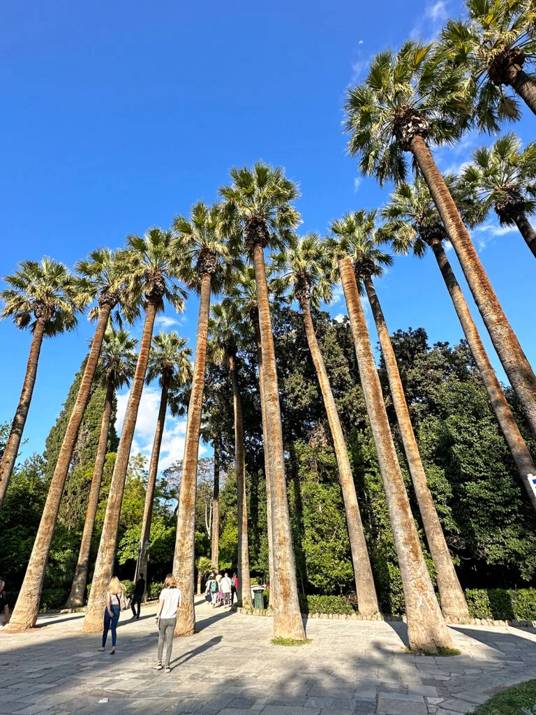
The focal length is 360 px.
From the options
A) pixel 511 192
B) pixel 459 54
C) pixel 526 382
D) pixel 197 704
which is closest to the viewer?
pixel 197 704

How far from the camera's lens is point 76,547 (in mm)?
22234

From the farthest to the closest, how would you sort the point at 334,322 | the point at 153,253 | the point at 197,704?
the point at 334,322 → the point at 153,253 → the point at 197,704

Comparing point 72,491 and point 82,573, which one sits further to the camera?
point 72,491

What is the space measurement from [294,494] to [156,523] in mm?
10566

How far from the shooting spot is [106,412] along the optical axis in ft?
72.5

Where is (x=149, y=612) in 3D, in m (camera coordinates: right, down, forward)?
(-6.12, 13.11, 18.53)

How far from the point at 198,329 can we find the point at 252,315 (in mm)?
6759

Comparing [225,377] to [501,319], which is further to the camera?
[225,377]

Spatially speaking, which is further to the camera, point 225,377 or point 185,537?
point 225,377

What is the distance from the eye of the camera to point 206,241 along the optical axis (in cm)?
1552

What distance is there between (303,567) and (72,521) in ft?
61.3

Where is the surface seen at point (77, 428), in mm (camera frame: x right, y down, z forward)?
(-8301, 3081, 15680)

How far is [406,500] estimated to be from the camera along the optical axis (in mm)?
9539

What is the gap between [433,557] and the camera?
13.6 m

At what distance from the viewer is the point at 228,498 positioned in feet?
90.6

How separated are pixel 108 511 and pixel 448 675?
11542 mm

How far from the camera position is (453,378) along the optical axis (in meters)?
20.4

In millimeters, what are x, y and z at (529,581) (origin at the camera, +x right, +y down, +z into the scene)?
(10500, 8986, 14484)

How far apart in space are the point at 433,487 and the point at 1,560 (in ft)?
75.9

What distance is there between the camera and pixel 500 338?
8492 mm

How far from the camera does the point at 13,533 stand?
21047 millimetres

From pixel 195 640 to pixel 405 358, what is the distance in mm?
19002
